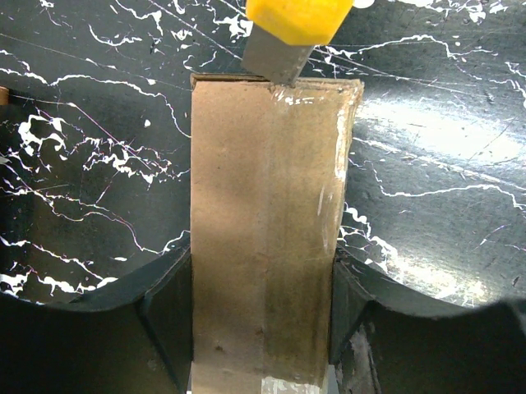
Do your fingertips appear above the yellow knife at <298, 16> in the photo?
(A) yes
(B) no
(B) no
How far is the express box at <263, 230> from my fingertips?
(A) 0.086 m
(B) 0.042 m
(B) 0.042 m
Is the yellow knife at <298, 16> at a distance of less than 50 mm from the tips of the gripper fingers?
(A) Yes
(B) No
(B) No
